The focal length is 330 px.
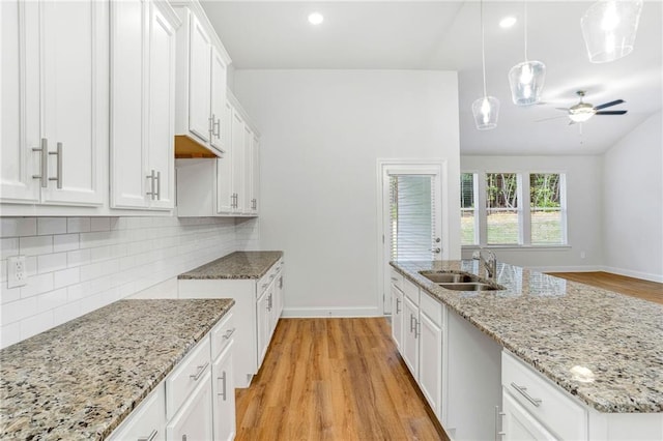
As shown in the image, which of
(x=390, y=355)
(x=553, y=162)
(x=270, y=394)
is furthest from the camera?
(x=553, y=162)

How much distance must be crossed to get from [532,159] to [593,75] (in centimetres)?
334

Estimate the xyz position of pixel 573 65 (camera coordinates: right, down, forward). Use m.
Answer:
(3.26, -2.09, 4.48)

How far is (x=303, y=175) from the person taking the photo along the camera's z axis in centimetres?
447

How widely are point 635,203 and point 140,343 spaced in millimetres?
9241

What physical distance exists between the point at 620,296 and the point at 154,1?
2802 millimetres

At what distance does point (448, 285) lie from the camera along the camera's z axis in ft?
8.04

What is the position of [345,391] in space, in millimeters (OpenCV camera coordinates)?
(109, 1335, 2592)

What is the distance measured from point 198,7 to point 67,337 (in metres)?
1.89

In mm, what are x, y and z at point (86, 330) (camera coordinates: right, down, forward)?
(-1004, 452, 1364)

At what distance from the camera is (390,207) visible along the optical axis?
4520 millimetres

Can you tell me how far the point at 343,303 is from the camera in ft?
14.7

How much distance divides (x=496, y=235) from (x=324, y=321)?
17.8 feet

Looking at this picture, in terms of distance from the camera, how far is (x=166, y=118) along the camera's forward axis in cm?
165

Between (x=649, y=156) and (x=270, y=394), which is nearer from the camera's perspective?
(x=270, y=394)

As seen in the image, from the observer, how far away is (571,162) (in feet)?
25.9

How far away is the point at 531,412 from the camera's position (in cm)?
111

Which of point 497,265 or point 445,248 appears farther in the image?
point 445,248

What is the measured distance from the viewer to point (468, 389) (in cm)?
188

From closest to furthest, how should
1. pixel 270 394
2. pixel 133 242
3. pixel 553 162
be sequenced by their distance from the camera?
1. pixel 133 242
2. pixel 270 394
3. pixel 553 162

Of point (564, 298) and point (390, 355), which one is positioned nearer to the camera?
point (564, 298)

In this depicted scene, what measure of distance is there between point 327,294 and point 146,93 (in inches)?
137

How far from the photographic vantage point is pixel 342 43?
379cm
